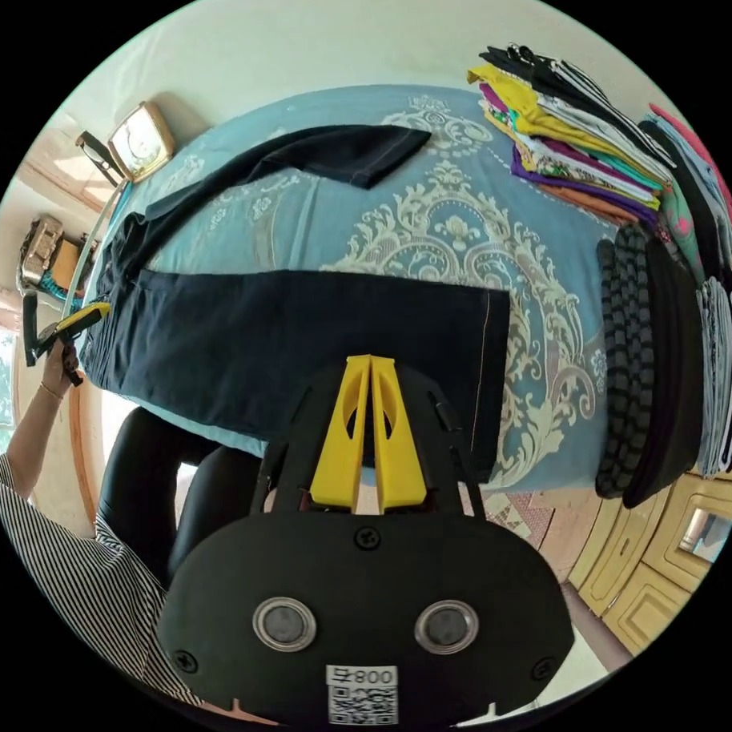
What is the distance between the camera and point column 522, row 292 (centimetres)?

23.7 cm

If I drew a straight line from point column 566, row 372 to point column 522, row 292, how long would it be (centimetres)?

11.8 cm

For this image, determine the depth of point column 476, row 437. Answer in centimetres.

22.0 cm

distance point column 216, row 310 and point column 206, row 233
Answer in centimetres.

20.7 cm

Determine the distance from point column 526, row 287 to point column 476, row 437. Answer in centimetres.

20.1 cm

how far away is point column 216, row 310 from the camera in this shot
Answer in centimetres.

29.4 cm

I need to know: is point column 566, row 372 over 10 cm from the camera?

yep

